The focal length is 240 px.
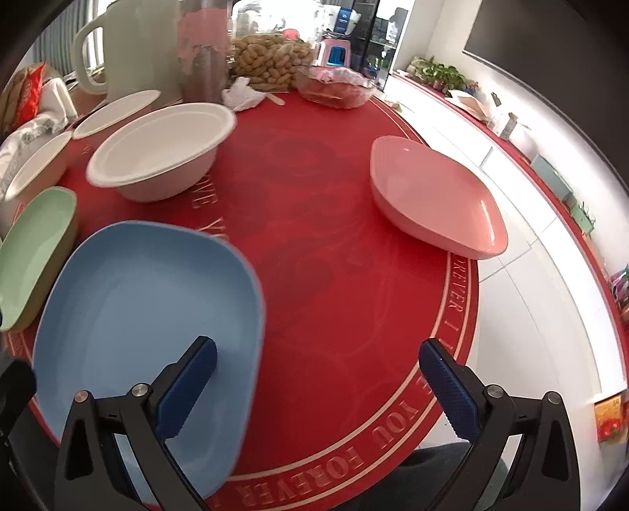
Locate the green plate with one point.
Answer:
(32, 252)

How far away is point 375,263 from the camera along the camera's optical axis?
16.5 cm

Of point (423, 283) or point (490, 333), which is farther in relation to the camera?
point (490, 333)

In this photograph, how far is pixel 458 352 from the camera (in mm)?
140

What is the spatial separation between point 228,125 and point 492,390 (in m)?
0.22

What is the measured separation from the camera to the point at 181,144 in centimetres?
18.3

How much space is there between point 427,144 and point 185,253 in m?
0.35

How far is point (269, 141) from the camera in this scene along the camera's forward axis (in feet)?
0.73

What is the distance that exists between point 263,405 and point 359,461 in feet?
0.20

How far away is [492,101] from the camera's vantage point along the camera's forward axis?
930mm

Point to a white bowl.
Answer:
(35,172)

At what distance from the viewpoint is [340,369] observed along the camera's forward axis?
0.12 m

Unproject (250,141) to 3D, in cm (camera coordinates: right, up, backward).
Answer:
(-6.9, 13.2, -22.0)

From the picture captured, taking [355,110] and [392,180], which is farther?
[355,110]

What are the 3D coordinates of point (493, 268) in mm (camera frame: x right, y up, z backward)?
(753, 0, -834)

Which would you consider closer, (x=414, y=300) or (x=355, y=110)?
(x=414, y=300)

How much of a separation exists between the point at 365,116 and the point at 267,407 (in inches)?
14.70

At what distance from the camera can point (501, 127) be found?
96.6 cm

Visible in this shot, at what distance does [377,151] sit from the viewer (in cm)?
19.7
